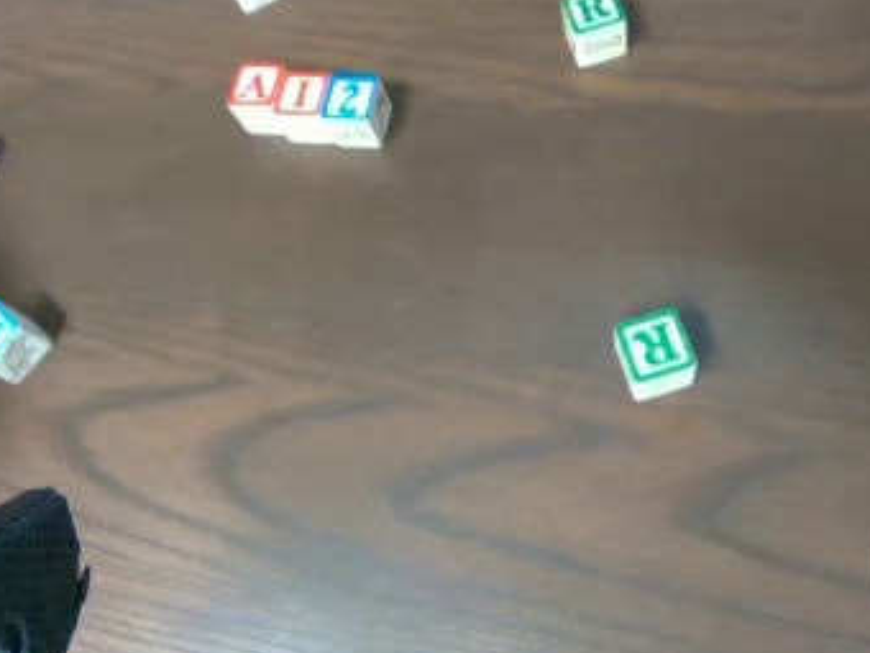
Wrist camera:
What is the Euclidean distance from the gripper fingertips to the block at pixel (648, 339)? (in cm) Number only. 29.5
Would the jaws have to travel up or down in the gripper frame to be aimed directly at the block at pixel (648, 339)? down
